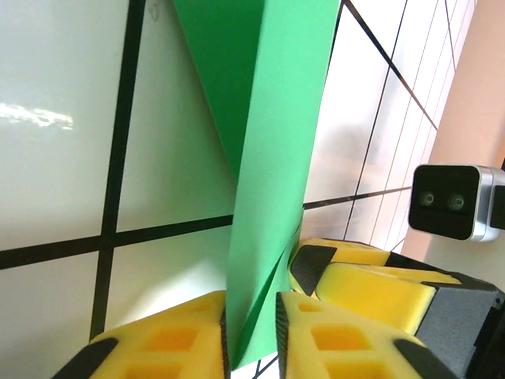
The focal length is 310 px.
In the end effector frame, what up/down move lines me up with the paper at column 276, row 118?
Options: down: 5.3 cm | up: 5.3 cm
up: 5.3 cm
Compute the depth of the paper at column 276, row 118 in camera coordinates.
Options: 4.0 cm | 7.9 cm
7.9 cm
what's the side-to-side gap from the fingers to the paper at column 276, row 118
Right: 0.5 cm.
